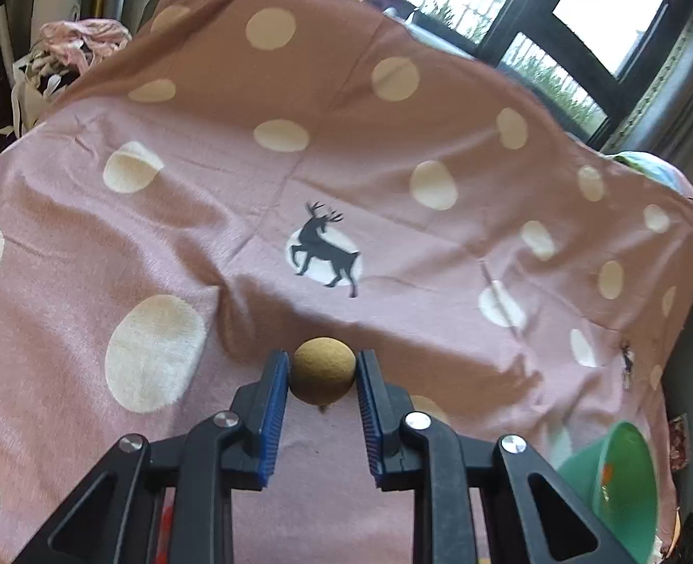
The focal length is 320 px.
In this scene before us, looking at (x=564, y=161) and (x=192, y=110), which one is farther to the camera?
(x=564, y=161)

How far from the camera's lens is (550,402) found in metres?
0.235

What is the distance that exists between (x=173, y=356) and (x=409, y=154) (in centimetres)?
35.4

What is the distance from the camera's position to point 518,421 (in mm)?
222

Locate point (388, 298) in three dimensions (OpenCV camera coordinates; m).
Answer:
(0.036, 0.014, 0.270)

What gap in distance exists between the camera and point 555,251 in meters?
0.431

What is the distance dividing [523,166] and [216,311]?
0.478 meters

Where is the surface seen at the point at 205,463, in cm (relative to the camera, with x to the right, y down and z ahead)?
(-3.0, 4.0, 5.7)

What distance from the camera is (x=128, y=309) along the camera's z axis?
163mm

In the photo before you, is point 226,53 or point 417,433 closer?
point 417,433

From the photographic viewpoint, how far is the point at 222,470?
0.200 feet

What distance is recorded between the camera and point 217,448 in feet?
0.211

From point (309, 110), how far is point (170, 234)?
0.890ft

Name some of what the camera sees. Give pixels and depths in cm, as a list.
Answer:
- pink spotted blanket (63, 211): 17.6 cm
- tan fruit (322, 375): 11.0 cm

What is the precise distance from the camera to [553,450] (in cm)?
23.8

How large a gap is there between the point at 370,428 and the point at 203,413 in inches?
4.75

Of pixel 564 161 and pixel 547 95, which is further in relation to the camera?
pixel 547 95

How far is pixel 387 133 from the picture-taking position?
1.283ft
